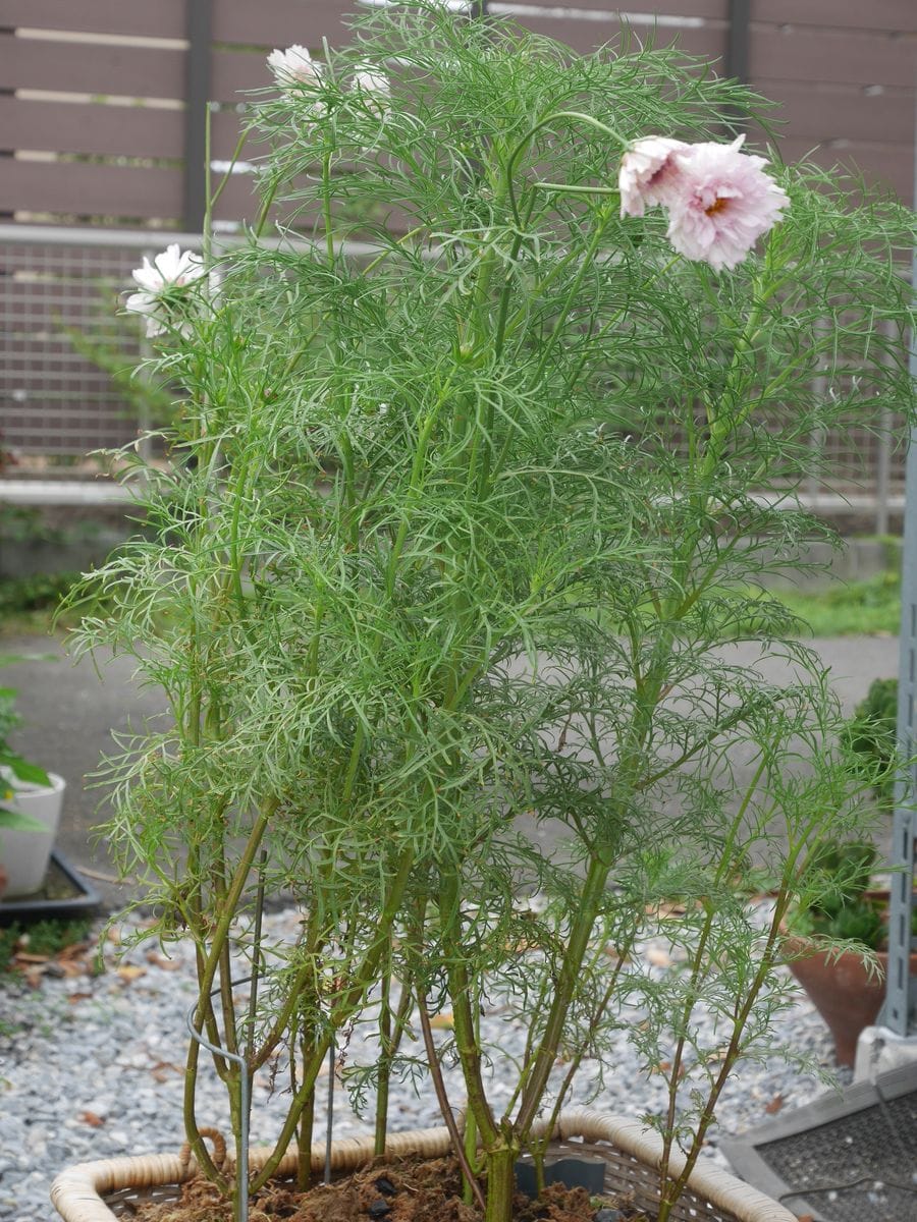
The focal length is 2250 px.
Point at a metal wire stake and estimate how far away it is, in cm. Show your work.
Position in the image: (329, 1110)
Edges: (328, 1183), (331, 1035)
Size in the image = √((331 − 328)² + (1183 − 1035)²) = 148 px
Actual size ≈ 9.4 cm
Depth = focal length × actual size / size in the image = 2250 × 9.4 / 148 = 142.9 cm
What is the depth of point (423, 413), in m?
1.291
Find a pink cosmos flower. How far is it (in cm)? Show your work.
Position in the image: (720, 203)
Edges: (709, 264), (733, 141)
Size in the image = √((733 − 709)² + (264 − 141)²) = 125 px
Actual size ≈ 6.5 cm
Depth = focal length × actual size / size in the image = 2250 × 6.5 / 125 = 117.0 cm
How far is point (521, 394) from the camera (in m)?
1.262
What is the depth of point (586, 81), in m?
1.290
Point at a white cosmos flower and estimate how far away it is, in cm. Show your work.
Position in the image: (165, 286)
Edges: (147, 335), (189, 251)
Size in the image = √((189 − 147)² + (335 − 251)²) = 94 px
Actual size ≈ 6.0 cm
Depth = focal length × actual size / size in the image = 2250 × 6.0 / 94 = 143.6 cm
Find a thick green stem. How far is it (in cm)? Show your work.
Position in the image: (206, 992)
Edges: (198, 1165), (264, 801)
Size in the image = √((264 − 198)² + (1165 − 801)²) = 370 px
Actual size ≈ 22.7 cm
Depth = focal length × actual size / size in the image = 2250 × 22.7 / 370 = 138.0 cm
